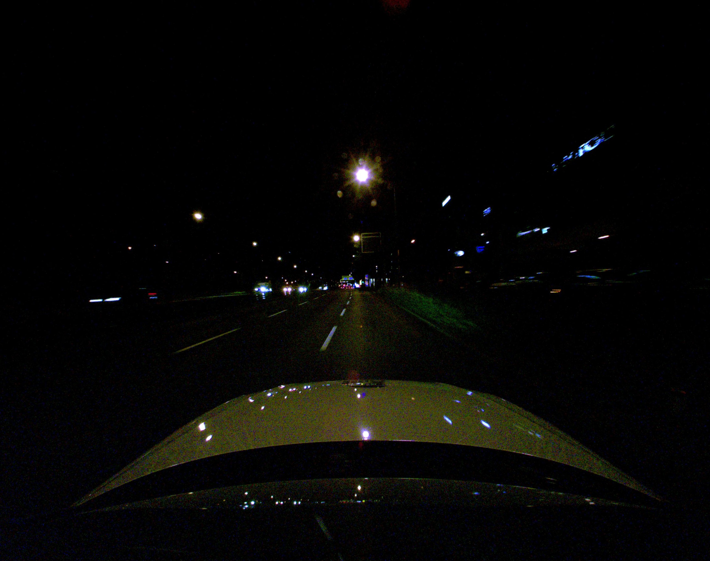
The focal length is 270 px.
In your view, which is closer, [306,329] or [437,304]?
[306,329]

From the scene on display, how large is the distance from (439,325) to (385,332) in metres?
1.73

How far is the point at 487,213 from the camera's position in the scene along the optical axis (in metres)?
6.60

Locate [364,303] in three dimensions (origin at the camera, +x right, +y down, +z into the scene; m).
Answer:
(0.36, 1.70, 18.47)

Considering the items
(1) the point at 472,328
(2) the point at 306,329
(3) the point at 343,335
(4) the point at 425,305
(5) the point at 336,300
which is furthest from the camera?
(5) the point at 336,300

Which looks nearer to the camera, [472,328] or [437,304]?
[472,328]

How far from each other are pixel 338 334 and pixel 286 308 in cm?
899

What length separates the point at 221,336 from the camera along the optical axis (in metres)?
7.52

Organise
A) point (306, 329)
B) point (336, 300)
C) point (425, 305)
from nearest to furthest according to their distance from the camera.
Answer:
point (306, 329)
point (425, 305)
point (336, 300)

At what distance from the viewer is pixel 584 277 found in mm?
12140

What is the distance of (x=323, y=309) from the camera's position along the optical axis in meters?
14.7

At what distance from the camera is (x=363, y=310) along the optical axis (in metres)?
14.2

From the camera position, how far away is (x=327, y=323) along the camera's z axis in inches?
381

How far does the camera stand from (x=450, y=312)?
8391 millimetres

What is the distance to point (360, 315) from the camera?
467 inches

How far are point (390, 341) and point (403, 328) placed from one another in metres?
1.98

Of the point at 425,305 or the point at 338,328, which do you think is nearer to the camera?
the point at 338,328

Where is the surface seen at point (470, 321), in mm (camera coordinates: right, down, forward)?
(2720, 1041, 6533)

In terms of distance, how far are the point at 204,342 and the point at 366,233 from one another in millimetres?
27386

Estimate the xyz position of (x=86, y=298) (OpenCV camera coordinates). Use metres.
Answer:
(-32.15, 2.33, 31.29)

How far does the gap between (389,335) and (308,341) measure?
2.21 m

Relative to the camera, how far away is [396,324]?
9.24 metres

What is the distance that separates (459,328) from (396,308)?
24.3ft
